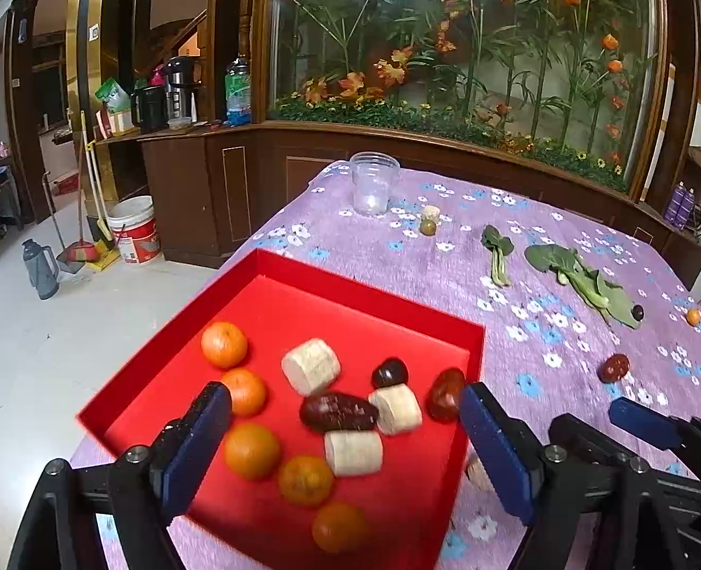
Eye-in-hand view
Query: What distance separates the red tray located at (369, 293) from the camera (millimetres)? Leave out the unit.
Result: 293
Query: Who's farther from the camera here, the dark date located at (338, 412) or pixel (143, 487)?
Result: dark date located at (338, 412)
Query: how far the small dark round fruit located at (390, 373) from the red tray located at (369, 293)
Report lengths in millimetres. Leave out the unit.
Result: 85
Query: Can you see whether the small dark round fruit located at (390, 373) or pixel (399, 492) is farther from the camera?
Result: small dark round fruit located at (390, 373)
Query: hey which is further back, the red-brown date located at (447, 393) or the green fruit located at (428, 226)
Result: green fruit
Query: If you measured from the camera, would pixel (616, 345) or pixel (228, 70) be closer?
Result: pixel (616, 345)
Query: Could you figure out which of pixel (469, 262) and pixel (526, 399) is farther away?
Result: pixel (469, 262)
Query: Where along the depth axis is pixel (295, 232), counting from the camera (millimetres)? Leave out the unit.
Result: 421
